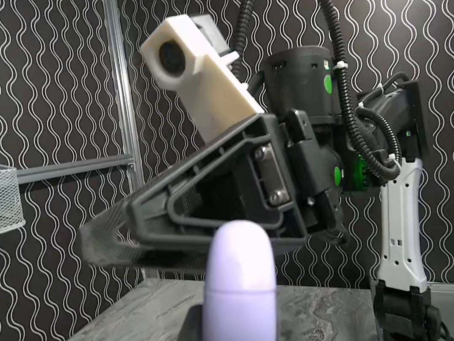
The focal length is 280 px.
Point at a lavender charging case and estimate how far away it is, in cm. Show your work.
Pixel: (239, 322)
Edge pixels: (202, 315), (276, 315)
Size in pixels = 276 - 202 = 74 px
Physical size ≈ 1.9 cm
Distance = focal length · physical size / size in pixels = 280 · 1.9 / 74 = 7.2 cm
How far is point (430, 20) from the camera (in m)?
0.65
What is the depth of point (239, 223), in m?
0.09
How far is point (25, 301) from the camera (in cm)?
66.4
